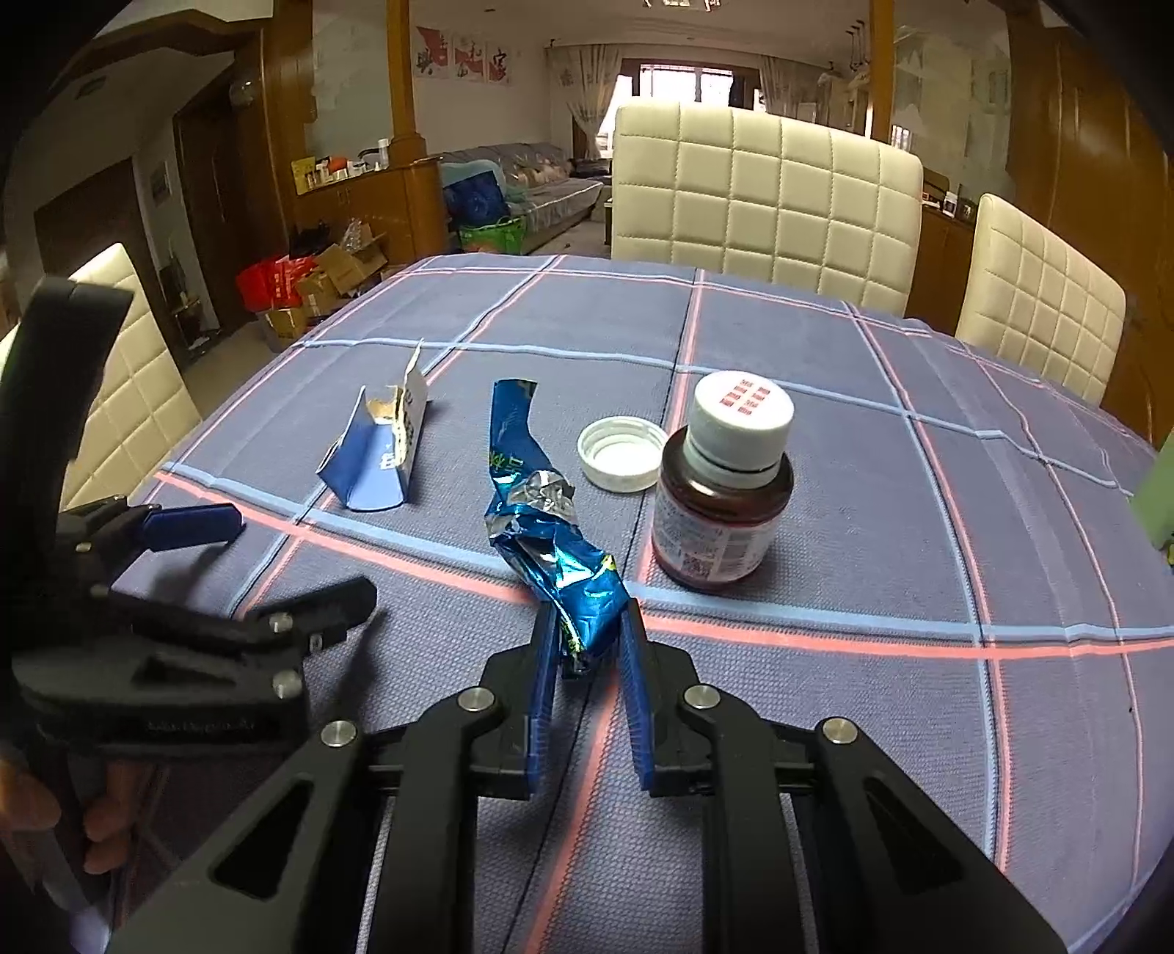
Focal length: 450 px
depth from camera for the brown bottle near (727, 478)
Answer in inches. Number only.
4.9
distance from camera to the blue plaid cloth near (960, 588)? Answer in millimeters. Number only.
147
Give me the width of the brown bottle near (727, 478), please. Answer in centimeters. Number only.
4.1
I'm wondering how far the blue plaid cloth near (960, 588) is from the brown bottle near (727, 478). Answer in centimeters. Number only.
13.7
